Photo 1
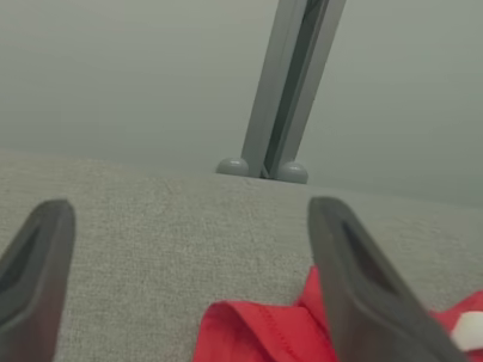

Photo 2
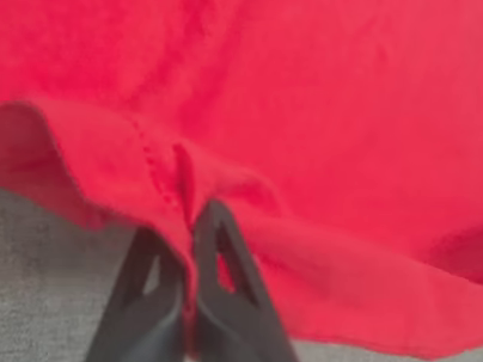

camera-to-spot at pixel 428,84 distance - 0.255 meters
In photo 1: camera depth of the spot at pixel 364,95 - 0.693 meters
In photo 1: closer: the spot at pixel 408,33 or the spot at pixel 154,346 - The spot at pixel 154,346
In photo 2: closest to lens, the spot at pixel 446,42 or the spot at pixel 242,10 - The spot at pixel 242,10
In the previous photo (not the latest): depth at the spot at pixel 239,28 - 0.627 meters
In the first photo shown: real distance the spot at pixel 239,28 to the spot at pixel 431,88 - 0.239 meters
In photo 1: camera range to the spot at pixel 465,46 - 0.671 meters
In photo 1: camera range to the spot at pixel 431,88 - 0.694 meters
